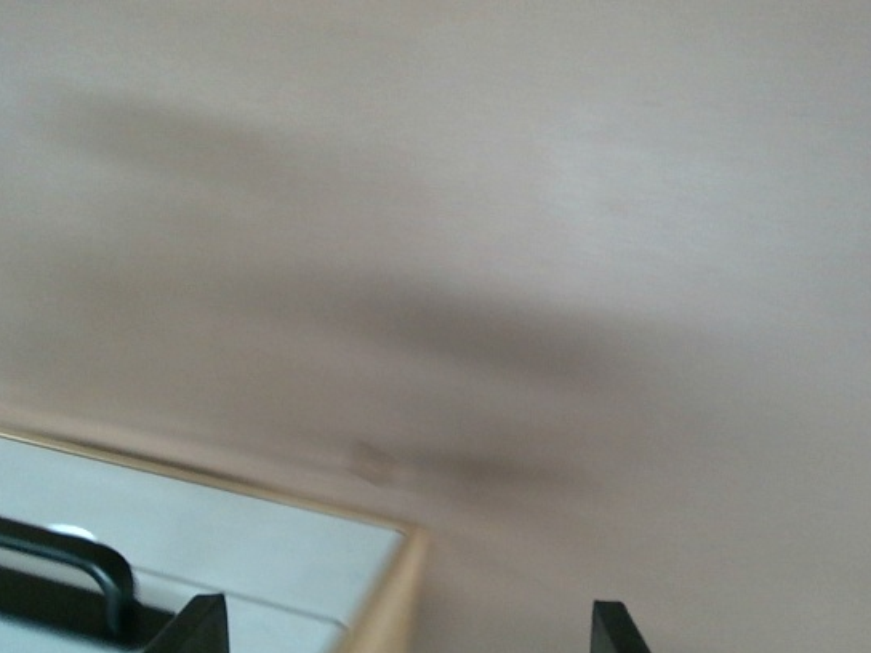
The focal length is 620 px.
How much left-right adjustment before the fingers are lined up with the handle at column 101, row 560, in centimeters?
13.5 cm left.
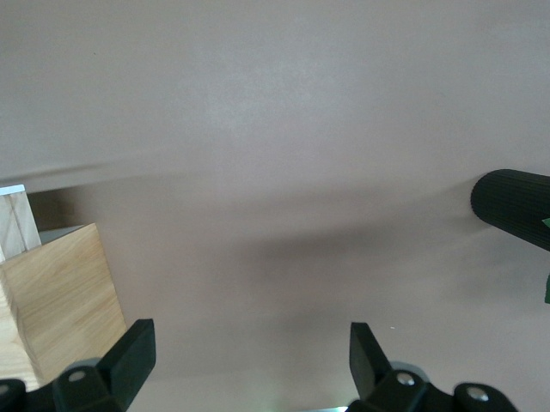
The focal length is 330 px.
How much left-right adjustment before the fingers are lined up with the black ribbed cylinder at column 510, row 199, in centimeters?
33.4 cm right.
